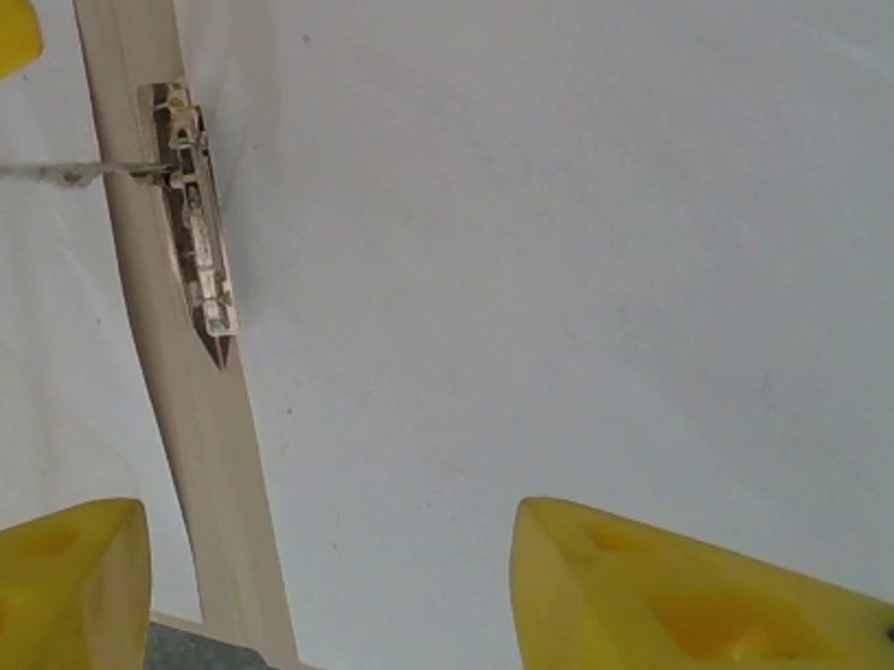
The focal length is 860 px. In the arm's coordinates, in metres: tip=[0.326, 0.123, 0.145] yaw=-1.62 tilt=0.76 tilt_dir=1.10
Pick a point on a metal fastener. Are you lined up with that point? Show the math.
Metal fastener: pixel (189, 235)
Spot straight below the gripper: (707, 300)
Offset right in the picture ≈ -0.163 m
Offset up in the picture ≈ -0.004 m
Picture right, in the arm's axes = (cos(yaw), sin(yaw)) = (cos(-1.62), sin(-1.62)) = (-0.049, -0.999)
Picture up, in the arm's axes = (-sin(yaw), cos(yaw)) = (0.999, -0.049)
Move = offset right · picture right + offset up · picture up = -0.163 · (-0.049, -0.999) + (-0.004) · (0.999, -0.049) = (0.004, 0.163) m
Goal = tip + move = (0.326, 0.123) + (0.004, 0.163) = (0.330, 0.286) m
Length of the move = √(0.004² + 0.163²) = 0.163 m
Lined up (within 0.02 m)? 0.163 ≥ 0.02, so no
